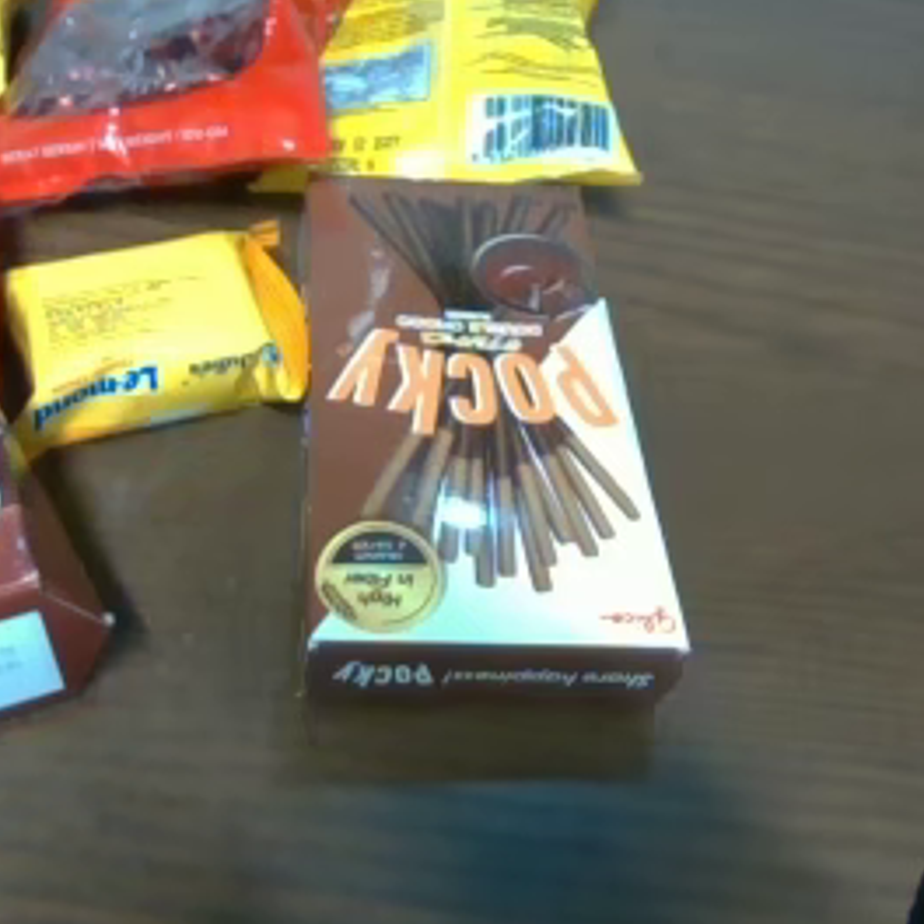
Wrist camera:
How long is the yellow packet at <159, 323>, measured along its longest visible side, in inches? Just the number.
2.5

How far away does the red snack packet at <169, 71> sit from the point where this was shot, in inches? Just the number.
12.4

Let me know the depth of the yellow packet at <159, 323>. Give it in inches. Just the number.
10.5

